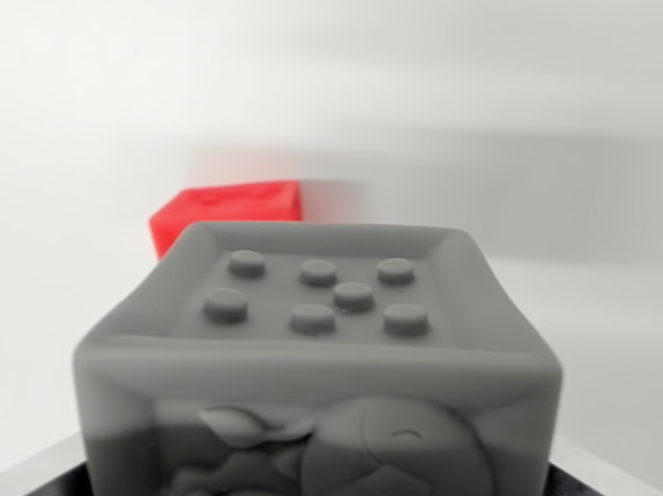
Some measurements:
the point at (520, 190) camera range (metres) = 0.275
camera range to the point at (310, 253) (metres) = 0.103
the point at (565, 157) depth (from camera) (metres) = 0.270
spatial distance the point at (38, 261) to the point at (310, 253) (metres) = 0.232
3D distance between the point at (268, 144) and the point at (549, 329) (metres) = 0.167
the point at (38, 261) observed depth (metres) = 0.288
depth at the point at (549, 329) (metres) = 0.296
